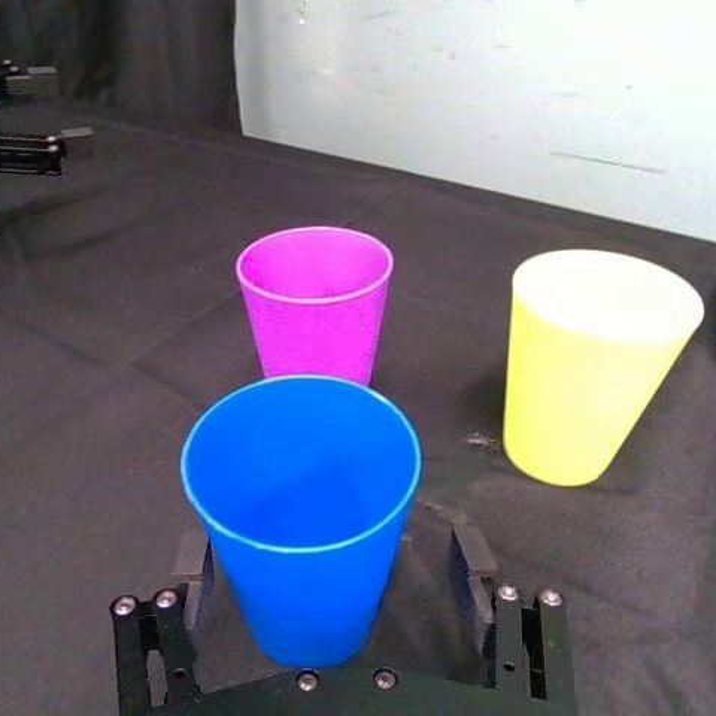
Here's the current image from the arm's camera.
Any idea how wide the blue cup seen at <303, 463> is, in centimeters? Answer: Approximately 6.1cm.
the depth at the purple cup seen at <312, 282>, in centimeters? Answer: About 27.8cm.
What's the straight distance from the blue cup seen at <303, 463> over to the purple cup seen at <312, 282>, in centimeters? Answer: Roughly 10.7cm.
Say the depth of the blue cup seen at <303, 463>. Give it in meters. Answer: 0.199m.
